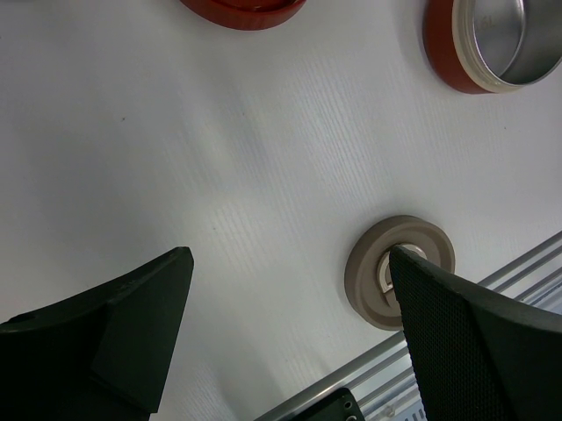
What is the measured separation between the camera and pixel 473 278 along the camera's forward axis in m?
0.385

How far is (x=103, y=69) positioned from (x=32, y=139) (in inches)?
2.64

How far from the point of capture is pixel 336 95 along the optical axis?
0.934 feet

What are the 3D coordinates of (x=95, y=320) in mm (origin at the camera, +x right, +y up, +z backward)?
(-44, -25, -78)

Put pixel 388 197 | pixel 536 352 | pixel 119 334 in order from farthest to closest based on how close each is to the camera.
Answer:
pixel 388 197, pixel 119 334, pixel 536 352

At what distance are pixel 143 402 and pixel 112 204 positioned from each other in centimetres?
18.3

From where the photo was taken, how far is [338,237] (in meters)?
0.318

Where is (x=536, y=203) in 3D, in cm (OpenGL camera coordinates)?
(28.7, 0.8, -38.7)

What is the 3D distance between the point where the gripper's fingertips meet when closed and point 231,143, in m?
0.146

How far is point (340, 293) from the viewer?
33.4 cm

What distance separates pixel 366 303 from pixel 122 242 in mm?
224

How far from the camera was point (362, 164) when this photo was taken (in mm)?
307

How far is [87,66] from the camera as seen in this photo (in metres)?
0.227

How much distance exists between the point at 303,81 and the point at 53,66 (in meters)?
0.174

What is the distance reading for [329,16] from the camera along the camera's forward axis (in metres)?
0.268

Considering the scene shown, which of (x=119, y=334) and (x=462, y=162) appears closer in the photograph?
(x=119, y=334)

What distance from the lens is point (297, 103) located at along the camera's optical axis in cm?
27.6

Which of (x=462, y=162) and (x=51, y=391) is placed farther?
(x=462, y=162)

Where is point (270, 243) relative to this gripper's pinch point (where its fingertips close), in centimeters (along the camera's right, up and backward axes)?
(-1.4, -0.9, -14.9)

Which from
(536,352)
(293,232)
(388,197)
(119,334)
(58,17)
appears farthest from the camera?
(388,197)

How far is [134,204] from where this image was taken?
0.843 feet

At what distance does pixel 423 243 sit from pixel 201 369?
0.786 ft

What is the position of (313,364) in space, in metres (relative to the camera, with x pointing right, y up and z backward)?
(0.029, -0.155, -0.344)

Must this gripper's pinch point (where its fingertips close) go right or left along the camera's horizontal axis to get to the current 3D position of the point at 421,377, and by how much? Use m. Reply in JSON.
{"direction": "right", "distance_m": 0.045}

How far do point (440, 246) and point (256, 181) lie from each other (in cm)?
19.5

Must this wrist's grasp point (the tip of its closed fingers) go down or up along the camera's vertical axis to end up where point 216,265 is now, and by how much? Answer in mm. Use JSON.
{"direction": "down", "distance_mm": 26}

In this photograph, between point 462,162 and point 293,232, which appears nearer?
point 293,232
